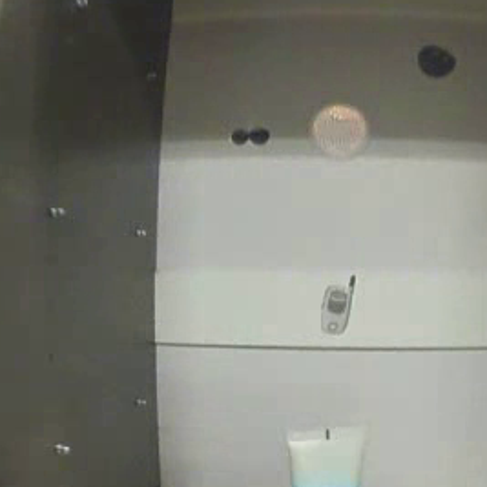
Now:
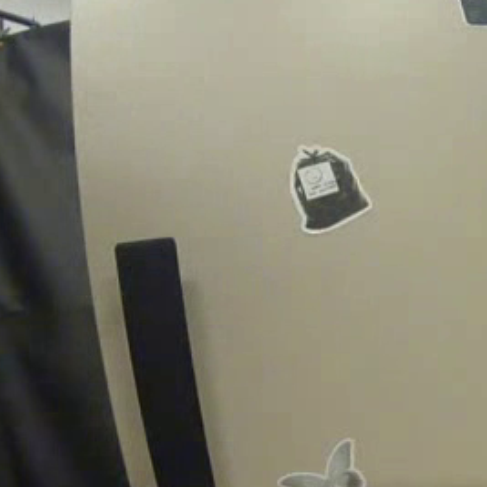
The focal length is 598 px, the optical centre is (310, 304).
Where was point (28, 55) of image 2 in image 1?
out of view
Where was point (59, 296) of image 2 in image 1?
out of view
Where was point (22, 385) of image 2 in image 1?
out of view
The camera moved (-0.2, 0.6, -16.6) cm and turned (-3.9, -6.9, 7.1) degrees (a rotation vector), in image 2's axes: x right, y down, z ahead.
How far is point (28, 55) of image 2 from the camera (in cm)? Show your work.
Match in image 1: out of view, so can't triangulate
Depth by eye ≈ 107.8 cm
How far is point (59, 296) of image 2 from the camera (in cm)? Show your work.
Match in image 1: out of view, so can't triangulate
Depth by eye ≈ 97.6 cm
